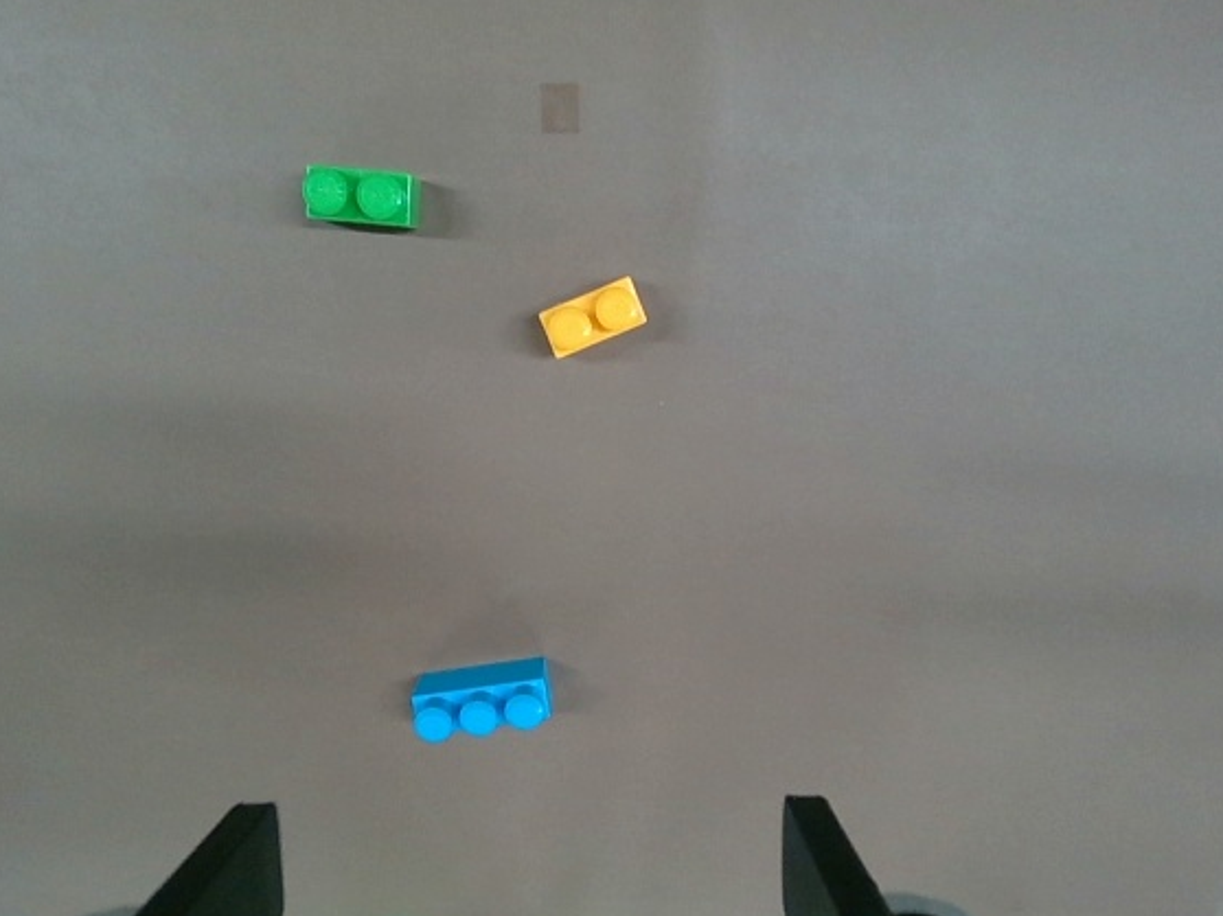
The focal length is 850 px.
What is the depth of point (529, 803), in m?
0.67
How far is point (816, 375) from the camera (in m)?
0.59
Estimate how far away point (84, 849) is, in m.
0.66
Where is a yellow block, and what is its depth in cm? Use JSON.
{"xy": [595, 316], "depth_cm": 52.5}
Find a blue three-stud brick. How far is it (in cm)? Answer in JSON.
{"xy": [478, 702], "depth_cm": 59.0}
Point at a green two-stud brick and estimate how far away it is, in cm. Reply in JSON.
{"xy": [360, 191], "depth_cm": 50.0}
